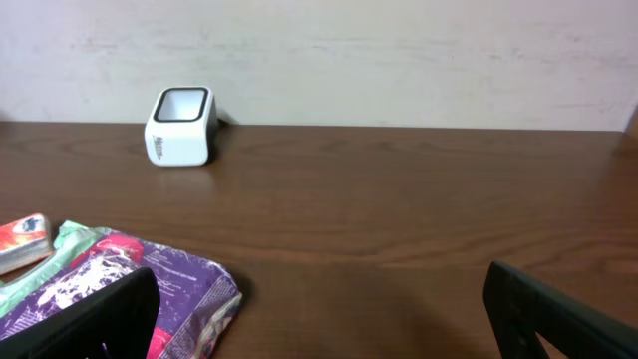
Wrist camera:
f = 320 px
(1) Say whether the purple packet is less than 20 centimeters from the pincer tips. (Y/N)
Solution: Y
